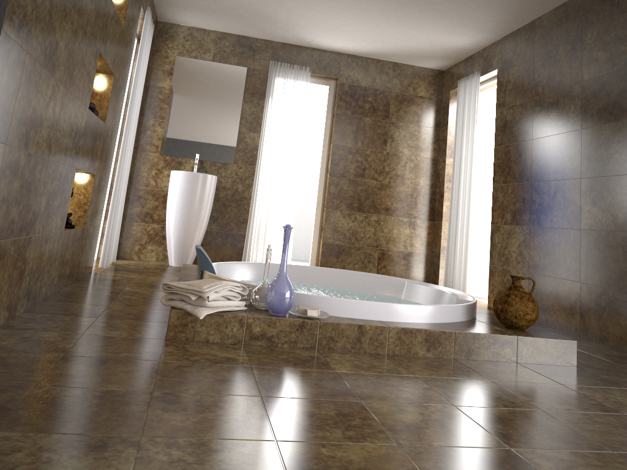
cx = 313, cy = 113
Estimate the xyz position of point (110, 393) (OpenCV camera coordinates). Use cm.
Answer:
(-60, 83, 156)

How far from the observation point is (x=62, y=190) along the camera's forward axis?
2.83m

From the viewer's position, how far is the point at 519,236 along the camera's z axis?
438 cm

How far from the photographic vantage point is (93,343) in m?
2.07

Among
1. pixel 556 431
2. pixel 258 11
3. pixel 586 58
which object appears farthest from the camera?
pixel 258 11

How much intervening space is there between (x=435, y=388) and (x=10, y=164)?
182 centimetres

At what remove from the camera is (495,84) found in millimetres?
5649

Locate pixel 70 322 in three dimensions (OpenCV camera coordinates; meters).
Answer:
(-1.09, 0.94, 2.37)

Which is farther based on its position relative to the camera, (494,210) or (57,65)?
(494,210)

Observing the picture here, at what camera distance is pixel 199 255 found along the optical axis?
315cm

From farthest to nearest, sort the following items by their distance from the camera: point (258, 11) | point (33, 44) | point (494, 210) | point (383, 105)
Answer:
point (383, 105) > point (258, 11) > point (494, 210) > point (33, 44)

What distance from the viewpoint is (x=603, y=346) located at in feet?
10.9

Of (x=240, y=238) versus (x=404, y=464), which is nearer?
(x=404, y=464)

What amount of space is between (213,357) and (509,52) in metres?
3.94

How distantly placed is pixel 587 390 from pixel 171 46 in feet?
15.7

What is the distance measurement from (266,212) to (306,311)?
322 centimetres

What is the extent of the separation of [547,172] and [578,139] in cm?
41

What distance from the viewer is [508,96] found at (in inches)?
191

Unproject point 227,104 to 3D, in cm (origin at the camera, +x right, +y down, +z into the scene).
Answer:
(-93, -9, 571)

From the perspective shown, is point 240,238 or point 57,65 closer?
point 57,65

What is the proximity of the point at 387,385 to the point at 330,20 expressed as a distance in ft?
12.3

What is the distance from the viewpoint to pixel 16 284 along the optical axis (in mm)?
2307

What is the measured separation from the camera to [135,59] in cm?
540
